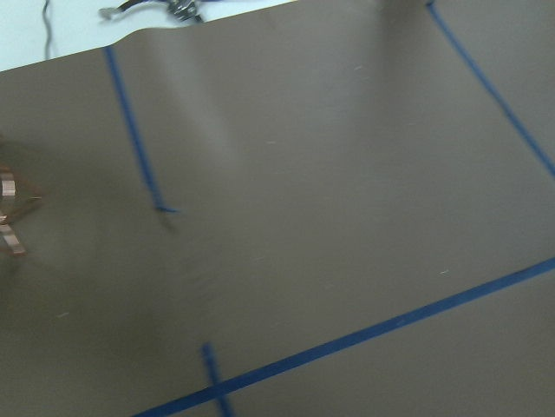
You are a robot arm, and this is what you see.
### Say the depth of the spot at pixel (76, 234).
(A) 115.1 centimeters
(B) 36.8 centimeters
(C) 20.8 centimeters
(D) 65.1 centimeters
B

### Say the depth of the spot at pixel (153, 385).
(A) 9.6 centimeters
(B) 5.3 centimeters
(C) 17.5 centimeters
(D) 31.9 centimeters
D

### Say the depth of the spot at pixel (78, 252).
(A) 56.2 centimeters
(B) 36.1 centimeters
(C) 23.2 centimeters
B

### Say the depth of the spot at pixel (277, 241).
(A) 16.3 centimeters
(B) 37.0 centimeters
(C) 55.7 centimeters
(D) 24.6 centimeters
B

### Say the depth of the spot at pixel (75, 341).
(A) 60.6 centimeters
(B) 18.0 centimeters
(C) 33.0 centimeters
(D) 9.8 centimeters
C

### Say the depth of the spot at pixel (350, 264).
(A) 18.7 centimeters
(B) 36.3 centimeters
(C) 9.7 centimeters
B

